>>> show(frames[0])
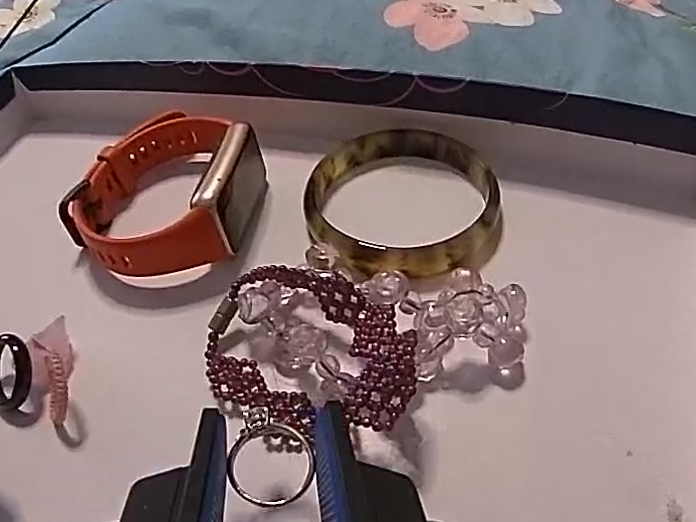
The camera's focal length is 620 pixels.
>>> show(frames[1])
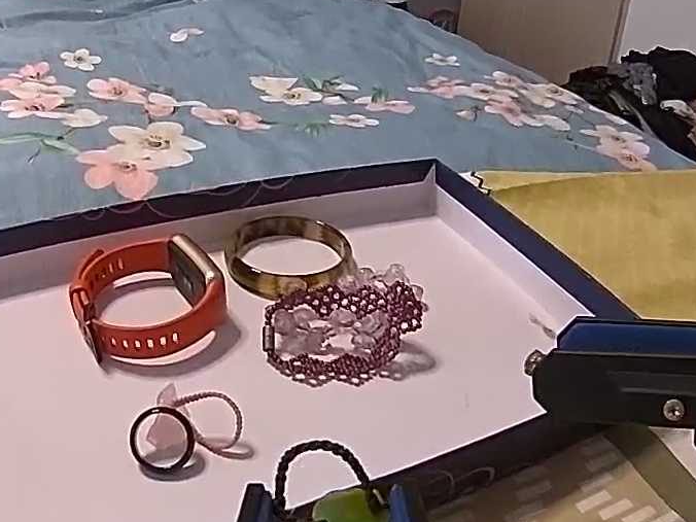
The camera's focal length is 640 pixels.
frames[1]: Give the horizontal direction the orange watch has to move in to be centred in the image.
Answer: right
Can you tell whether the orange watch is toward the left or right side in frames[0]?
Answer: left
